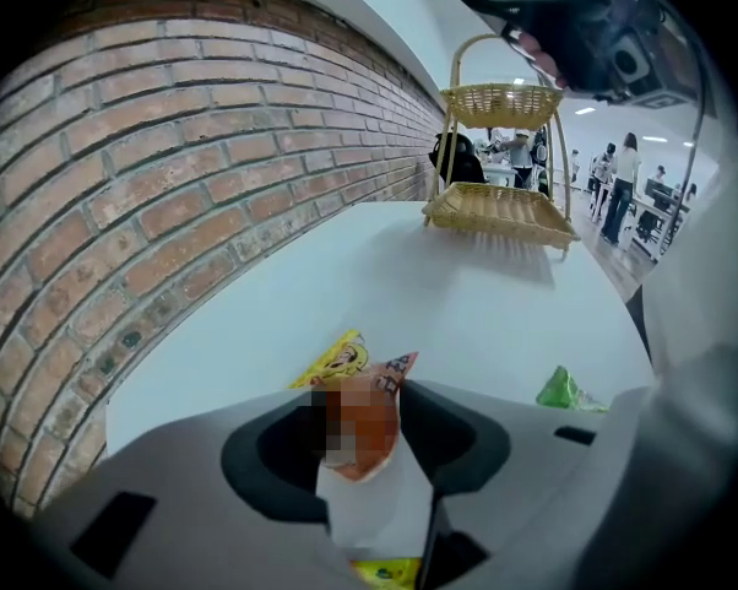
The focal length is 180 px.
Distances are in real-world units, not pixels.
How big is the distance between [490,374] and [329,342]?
0.14 m

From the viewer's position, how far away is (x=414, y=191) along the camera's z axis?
1148 mm

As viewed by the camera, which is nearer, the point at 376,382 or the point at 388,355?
the point at 376,382

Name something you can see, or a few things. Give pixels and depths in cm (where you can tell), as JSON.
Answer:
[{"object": "orange snack packet", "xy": [363, 420], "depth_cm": 8.9}, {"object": "yellow packet", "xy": [332, 360]}]

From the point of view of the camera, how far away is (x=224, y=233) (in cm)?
26.9

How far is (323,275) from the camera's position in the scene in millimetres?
268

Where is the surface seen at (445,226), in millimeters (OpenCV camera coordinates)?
(116, -104, 260)

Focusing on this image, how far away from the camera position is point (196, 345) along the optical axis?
0.19 metres

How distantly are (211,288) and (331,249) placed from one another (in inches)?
9.07

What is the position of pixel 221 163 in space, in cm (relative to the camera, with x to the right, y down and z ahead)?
(-25.3, -22.7, 22.5)

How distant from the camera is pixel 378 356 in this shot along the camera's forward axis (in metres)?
0.15

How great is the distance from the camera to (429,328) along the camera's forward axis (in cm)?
16.9

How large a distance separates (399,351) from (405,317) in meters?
0.04

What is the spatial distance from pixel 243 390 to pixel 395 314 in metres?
0.17

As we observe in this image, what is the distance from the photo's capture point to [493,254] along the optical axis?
0.25 meters

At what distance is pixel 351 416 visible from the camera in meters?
0.09

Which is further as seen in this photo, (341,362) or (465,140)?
(465,140)

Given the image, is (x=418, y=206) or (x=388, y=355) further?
(x=418, y=206)
